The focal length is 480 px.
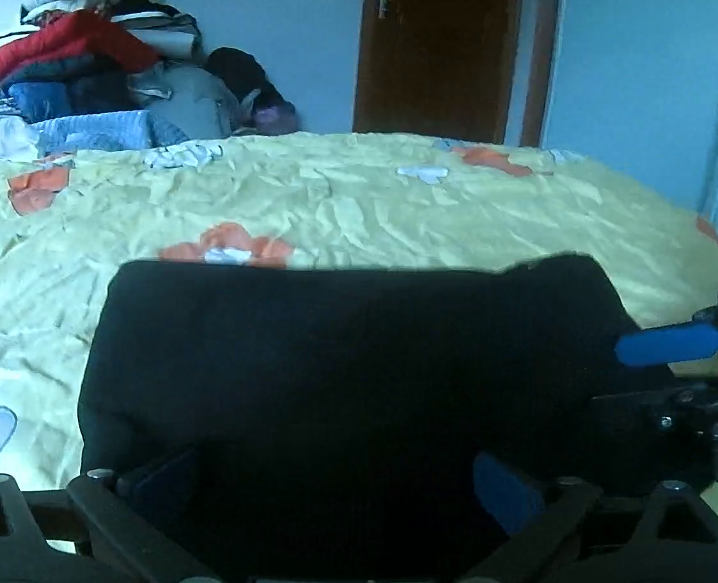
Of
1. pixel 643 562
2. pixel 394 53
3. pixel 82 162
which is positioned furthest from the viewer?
pixel 394 53

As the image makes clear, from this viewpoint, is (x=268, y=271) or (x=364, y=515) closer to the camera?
(x=364, y=515)

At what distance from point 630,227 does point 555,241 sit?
13.9cm

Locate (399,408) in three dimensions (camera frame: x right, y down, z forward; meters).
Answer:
(0.015, 0.044, 0.176)

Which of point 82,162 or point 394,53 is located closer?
point 82,162

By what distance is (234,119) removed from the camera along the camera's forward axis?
189.7 cm

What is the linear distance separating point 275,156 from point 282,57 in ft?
6.278

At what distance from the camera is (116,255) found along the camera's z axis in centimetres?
31.3

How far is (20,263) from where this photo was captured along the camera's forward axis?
29.3 centimetres

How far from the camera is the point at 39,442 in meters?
0.162

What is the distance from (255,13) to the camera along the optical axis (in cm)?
201.4

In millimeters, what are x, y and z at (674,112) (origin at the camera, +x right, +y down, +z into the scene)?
(729, -435, 875)

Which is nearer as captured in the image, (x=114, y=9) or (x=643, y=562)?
(x=643, y=562)

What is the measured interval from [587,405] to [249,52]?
235.8cm

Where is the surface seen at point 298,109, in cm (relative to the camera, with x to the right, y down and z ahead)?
(-30.1, -93.2, 230.2)

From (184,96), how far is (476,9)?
5.145 feet

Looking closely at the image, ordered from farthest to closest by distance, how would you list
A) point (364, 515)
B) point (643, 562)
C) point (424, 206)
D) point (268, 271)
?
point (424, 206) → point (268, 271) → point (364, 515) → point (643, 562)

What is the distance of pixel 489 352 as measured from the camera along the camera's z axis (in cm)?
20.6

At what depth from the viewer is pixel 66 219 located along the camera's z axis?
36.6cm

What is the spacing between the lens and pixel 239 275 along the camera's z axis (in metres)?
0.231

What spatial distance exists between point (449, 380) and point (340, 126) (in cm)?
240.1

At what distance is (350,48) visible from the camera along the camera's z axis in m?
2.220

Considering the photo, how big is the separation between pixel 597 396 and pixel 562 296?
0.227 feet
